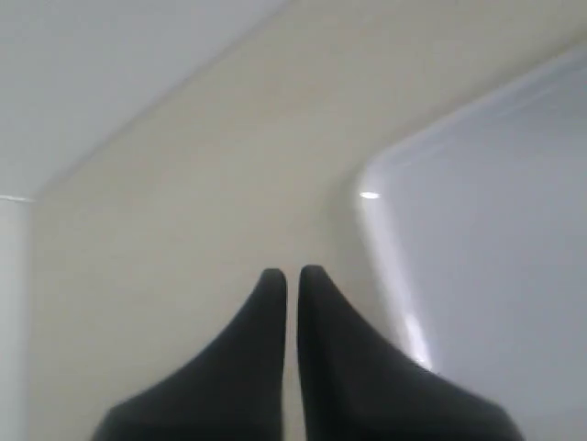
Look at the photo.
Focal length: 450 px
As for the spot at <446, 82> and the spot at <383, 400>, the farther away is the spot at <446, 82>.
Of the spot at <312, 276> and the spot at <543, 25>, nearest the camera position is the spot at <312, 276>.
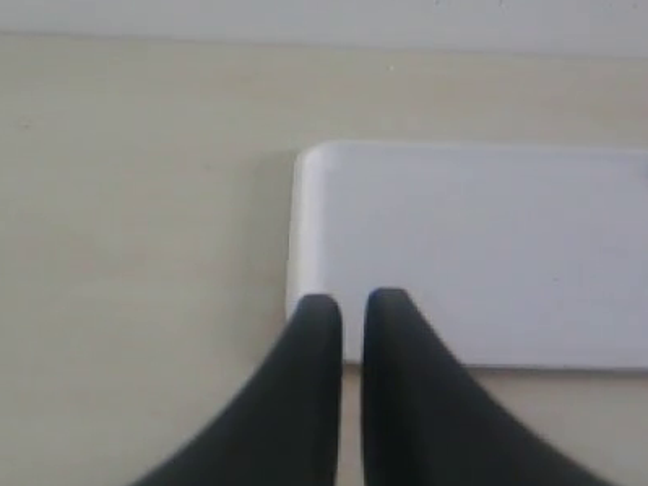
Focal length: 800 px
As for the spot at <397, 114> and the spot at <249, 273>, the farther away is the spot at <397, 114>.
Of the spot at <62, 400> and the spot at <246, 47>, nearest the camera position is the spot at <62, 400>.
